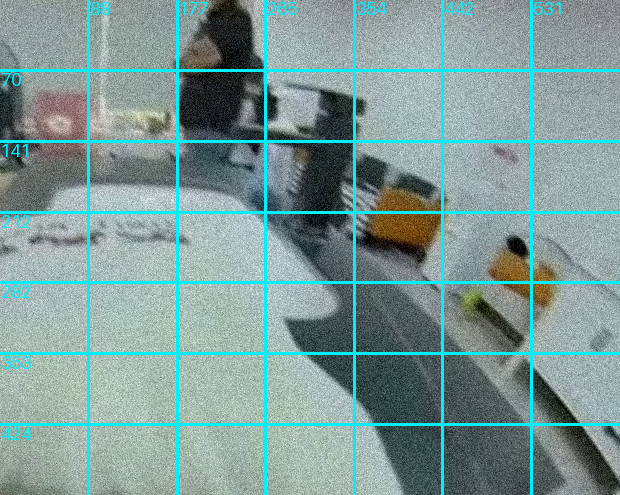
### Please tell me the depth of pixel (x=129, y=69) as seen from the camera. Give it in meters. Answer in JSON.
{"result_m": 3.77}

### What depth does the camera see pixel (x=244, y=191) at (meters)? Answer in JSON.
{"result_m": 0.65}

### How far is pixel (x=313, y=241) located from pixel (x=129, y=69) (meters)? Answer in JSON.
{"result_m": 4.40}

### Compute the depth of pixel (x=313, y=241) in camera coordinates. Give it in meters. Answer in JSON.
{"result_m": 0.48}

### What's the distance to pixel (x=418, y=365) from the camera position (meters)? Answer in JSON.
{"result_m": 0.29}

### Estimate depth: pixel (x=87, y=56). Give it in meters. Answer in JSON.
{"result_m": 3.43}

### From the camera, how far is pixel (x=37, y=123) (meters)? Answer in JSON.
{"result_m": 3.12}

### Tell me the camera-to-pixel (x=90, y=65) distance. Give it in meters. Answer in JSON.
{"result_m": 3.48}

